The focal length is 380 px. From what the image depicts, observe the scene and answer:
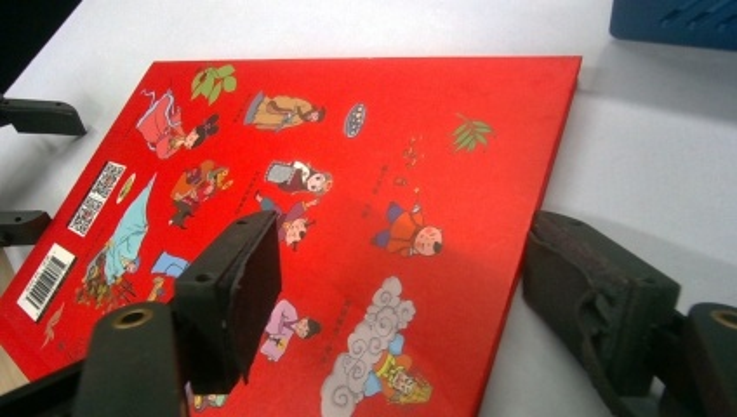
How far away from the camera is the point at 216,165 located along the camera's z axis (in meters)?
0.172

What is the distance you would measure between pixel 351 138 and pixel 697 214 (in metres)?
0.101

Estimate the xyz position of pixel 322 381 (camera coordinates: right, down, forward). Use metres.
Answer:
(-0.011, 0.044, 0.095)

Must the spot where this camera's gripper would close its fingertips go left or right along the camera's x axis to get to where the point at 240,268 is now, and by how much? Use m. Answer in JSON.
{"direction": "left", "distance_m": 0.033}

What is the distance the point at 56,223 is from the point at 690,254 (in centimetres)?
28.7

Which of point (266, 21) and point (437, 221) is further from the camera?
point (266, 21)

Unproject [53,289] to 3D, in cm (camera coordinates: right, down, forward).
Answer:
(-16.2, 4.1, 19.2)

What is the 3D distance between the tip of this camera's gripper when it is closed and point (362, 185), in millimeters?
19

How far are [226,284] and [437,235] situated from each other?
5.2 centimetres

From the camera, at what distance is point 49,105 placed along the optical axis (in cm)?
25.1

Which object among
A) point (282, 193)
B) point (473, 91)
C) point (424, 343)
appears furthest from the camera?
point (282, 193)

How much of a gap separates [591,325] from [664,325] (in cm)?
1.1

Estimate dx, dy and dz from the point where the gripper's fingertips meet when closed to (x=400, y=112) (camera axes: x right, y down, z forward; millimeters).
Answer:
(2, -39, 15)

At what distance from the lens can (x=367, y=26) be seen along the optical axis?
179 millimetres

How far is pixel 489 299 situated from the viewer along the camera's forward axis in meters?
0.086

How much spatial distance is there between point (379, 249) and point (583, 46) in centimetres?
9.7

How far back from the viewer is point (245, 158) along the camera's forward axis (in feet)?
0.542

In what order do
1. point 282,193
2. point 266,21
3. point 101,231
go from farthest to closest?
point 266,21
point 101,231
point 282,193

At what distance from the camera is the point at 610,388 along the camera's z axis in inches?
2.60

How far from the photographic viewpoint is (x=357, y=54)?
0.570ft

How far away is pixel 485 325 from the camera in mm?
85

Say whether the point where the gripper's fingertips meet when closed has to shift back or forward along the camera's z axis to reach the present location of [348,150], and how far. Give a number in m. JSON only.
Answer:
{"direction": "forward", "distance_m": 0.020}

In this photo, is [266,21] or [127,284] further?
[266,21]

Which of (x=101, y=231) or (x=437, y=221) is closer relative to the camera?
(x=437, y=221)

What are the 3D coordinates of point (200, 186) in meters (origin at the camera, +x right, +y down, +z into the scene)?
(-0.076, -0.010, 0.171)

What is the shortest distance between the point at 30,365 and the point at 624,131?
0.855ft

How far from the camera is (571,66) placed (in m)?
0.114
